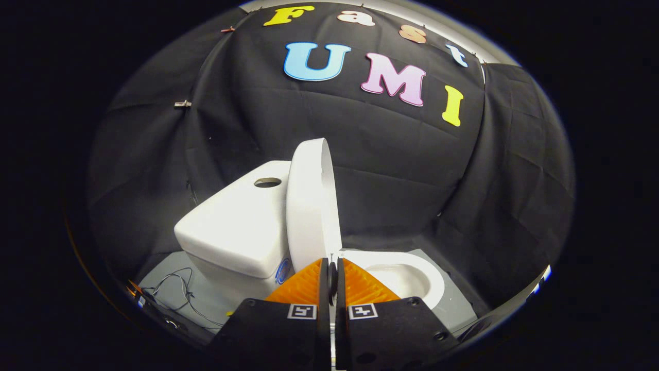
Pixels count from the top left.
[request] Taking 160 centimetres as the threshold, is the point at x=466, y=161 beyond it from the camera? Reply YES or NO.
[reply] NO.
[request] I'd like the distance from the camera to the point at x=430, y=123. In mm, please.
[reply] Approximately 750 millimetres.
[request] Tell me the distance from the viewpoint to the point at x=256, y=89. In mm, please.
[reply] Approximately 605 millimetres.
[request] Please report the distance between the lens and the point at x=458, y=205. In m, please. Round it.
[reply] Approximately 0.97 metres.
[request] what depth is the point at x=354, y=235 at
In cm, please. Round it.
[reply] Approximately 107 centimetres.
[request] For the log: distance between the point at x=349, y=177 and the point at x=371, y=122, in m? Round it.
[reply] Approximately 0.34 metres.
